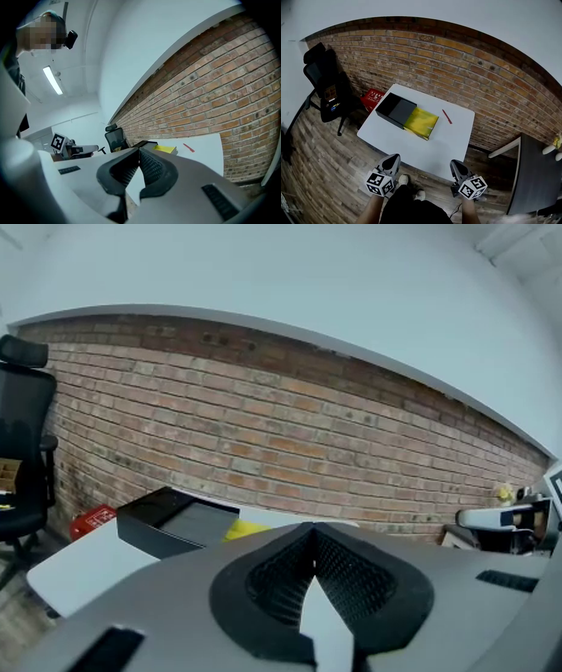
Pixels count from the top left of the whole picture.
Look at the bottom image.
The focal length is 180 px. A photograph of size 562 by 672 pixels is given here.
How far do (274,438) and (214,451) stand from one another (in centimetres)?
23.7

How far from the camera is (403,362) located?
53.4 cm

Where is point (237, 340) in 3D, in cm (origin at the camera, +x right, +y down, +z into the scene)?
(-18.4, -42.2, 66.2)

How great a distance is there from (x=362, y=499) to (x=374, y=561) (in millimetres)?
767

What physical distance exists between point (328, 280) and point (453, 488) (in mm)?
1174

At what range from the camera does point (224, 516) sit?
49.7cm

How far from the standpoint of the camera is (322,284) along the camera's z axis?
0.502 meters

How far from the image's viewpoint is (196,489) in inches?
28.43

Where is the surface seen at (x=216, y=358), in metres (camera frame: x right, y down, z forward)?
(-0.262, -0.346, 0.671)

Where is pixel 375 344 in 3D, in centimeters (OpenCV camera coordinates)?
(32.3, -36.5, 52.8)

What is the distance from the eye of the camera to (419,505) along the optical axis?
2.412ft

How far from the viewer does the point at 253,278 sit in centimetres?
50.2

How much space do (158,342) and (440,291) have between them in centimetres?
131.4

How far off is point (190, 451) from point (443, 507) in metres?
1.266

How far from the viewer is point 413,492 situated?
0.728 meters

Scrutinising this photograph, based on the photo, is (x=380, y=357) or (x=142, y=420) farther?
(x=142, y=420)

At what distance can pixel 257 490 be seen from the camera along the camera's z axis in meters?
0.723

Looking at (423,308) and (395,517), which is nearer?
(423,308)

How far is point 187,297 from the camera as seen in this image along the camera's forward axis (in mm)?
509

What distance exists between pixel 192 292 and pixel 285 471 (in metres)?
0.757

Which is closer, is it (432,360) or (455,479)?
(432,360)
